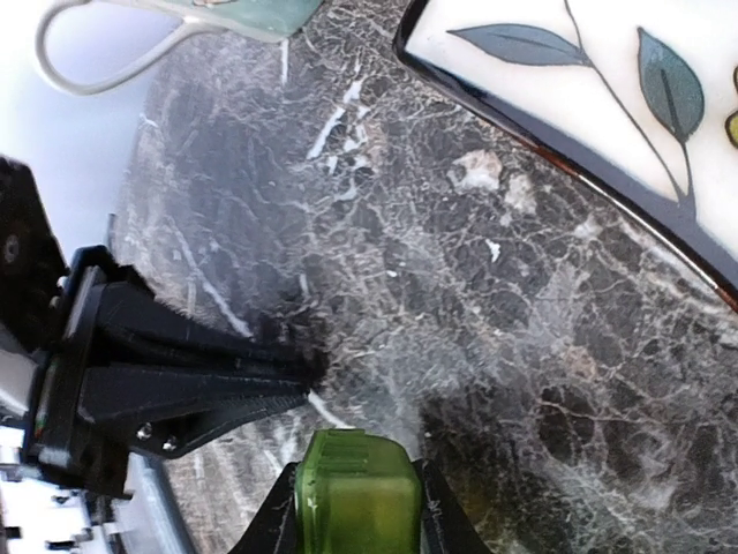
the spot at (354, 67) depth value: 14.1 cm
the spot at (379, 156) depth value: 12.9 cm
the spot at (236, 272) depth value: 19.8 cm
the spot at (374, 171) depth value: 13.1 cm
